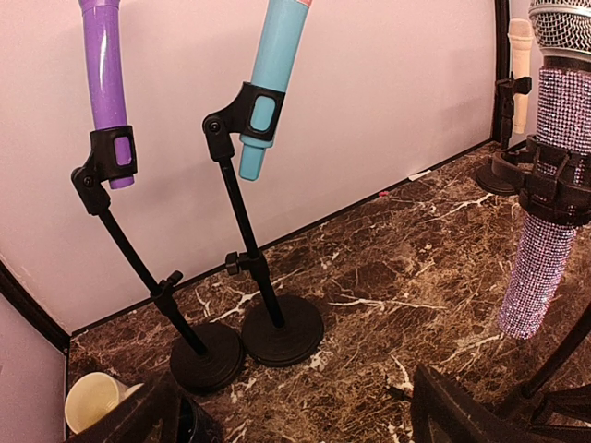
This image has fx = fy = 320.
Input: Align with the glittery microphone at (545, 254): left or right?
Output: Right.
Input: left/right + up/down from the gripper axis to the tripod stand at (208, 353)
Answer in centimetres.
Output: Left 11.2 cm, then down 23.6 cm.
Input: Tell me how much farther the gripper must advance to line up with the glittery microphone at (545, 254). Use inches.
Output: 2.7 in.
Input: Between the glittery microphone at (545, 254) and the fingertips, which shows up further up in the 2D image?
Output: The glittery microphone at (545, 254).
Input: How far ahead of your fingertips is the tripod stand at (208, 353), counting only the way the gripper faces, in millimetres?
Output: 229 mm.
